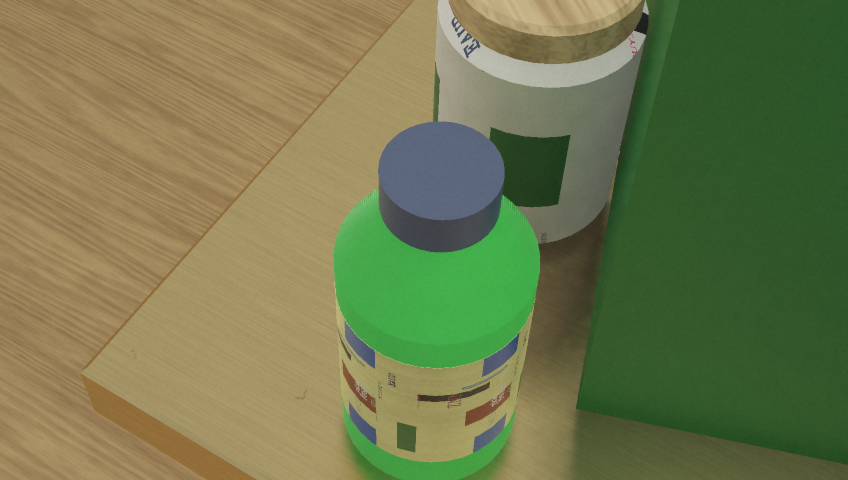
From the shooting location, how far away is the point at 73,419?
1.401 metres

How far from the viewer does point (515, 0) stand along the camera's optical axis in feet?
1.157

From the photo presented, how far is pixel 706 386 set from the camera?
0.368 metres

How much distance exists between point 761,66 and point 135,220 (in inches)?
53.78

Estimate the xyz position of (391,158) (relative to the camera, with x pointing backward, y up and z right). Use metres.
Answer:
(-0.301, 0.019, -0.008)

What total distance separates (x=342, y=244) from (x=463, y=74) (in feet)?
0.249

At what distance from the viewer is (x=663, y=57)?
27.4cm

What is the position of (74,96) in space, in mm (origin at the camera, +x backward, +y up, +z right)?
(-1677, 190, -463)

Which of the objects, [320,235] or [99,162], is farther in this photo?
[99,162]

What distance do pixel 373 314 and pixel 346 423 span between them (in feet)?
0.264

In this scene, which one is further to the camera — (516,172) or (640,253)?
(516,172)

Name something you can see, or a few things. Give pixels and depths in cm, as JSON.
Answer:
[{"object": "bottle", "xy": [434, 306], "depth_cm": 30.9}]

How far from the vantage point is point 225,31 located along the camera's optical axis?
1752 millimetres

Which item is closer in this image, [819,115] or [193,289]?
[819,115]

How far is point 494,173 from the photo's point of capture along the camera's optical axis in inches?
11.79

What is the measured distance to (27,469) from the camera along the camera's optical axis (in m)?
1.365

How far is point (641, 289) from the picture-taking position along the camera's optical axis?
33.6 centimetres
